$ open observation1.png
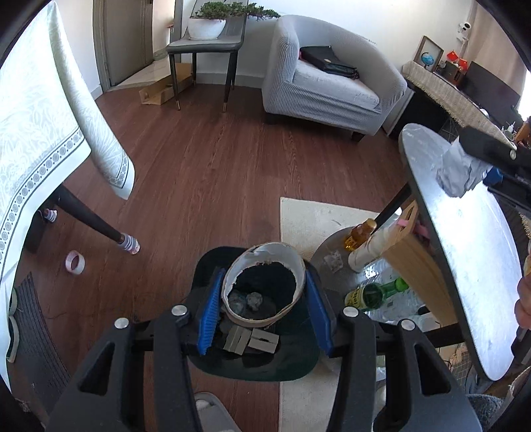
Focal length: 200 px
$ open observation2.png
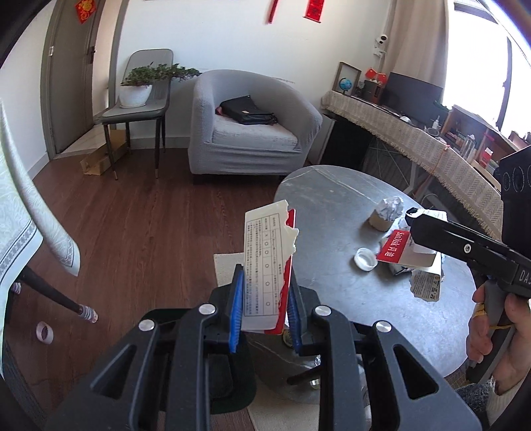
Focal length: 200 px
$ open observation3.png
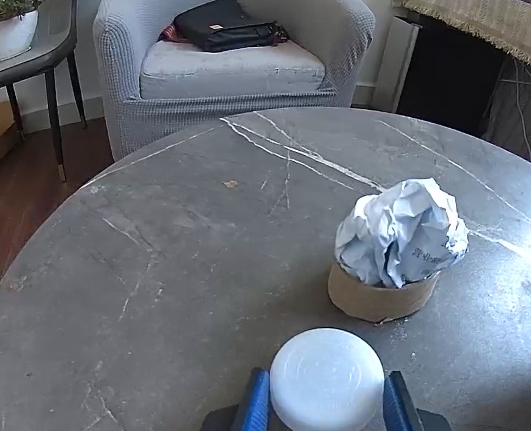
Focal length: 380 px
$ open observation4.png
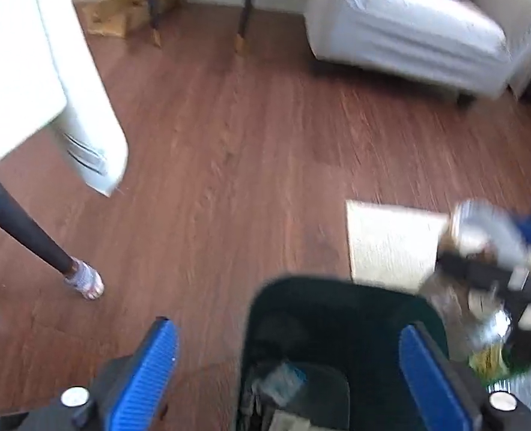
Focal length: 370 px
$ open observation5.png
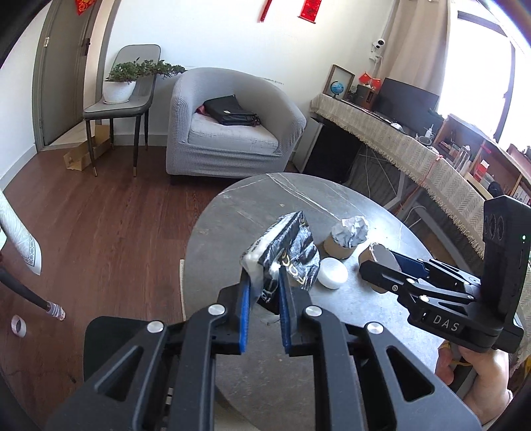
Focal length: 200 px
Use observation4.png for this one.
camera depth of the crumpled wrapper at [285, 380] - 54.6 cm
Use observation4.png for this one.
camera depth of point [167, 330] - 10.8 cm
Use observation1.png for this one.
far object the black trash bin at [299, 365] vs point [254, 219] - point [254, 219]
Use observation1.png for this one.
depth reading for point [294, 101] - 86.7 cm
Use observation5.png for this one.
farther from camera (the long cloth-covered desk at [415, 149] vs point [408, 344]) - the long cloth-covered desk at [415, 149]
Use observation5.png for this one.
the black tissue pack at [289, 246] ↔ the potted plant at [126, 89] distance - 129.0 cm
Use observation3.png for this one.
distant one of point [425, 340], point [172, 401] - point [425, 340]
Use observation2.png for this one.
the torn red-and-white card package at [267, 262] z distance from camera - 11.0 cm
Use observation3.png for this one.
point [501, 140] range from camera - 138.8 cm
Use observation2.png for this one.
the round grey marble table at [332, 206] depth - 31.8 cm
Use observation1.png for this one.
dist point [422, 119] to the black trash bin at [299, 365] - 176.7 cm
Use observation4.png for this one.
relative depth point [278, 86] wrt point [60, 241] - 39.3 cm
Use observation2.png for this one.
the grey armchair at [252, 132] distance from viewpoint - 98.6 cm
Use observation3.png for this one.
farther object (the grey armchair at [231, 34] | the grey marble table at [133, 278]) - the grey armchair
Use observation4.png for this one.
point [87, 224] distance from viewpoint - 71.5 cm
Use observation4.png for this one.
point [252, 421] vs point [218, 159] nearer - point [252, 421]
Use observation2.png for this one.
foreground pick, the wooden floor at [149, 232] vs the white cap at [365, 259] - the white cap
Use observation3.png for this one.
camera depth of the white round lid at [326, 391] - 10.9 cm
